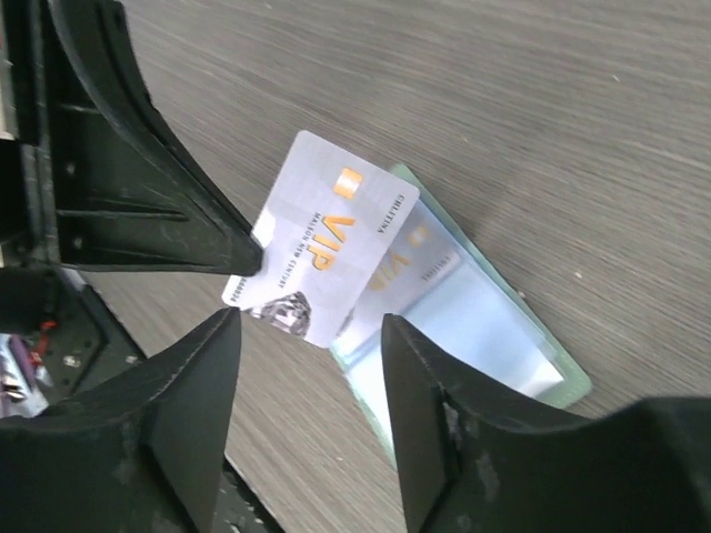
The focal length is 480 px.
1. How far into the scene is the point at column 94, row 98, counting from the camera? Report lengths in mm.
about 158 millimetres
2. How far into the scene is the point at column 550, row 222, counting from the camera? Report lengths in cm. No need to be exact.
about 25 centimetres
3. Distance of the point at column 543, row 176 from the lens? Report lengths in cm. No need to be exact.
about 26 centimetres
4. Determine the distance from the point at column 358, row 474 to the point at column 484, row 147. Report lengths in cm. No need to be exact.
about 20 centimetres
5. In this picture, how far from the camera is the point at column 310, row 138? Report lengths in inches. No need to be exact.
about 7 inches
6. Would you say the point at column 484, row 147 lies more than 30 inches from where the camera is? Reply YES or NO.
NO
